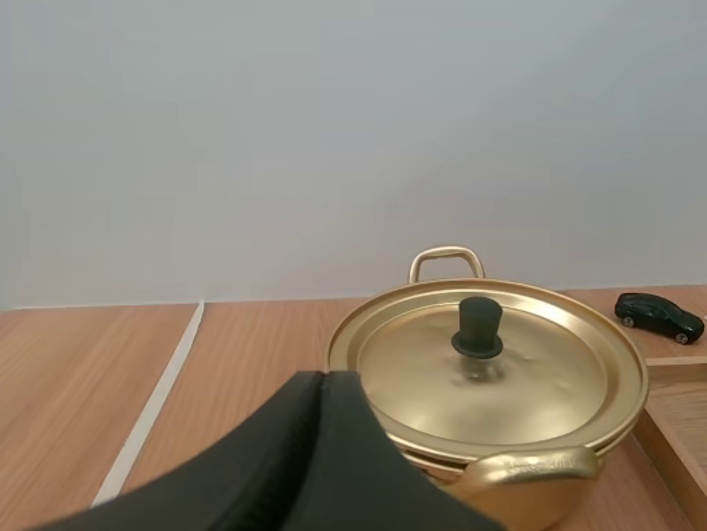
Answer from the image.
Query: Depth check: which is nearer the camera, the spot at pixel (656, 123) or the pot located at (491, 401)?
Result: Pretty sure it's the pot located at (491, 401).
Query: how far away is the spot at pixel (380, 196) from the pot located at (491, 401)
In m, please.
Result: About 0.26 metres, straight-line.
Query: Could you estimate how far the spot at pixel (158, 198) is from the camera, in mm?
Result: It's 479 millimetres away.
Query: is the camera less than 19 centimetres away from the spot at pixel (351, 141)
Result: nope
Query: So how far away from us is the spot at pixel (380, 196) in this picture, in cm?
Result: Roughly 47 centimetres.
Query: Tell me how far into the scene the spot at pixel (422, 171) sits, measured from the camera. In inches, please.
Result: Looks like 18 inches.
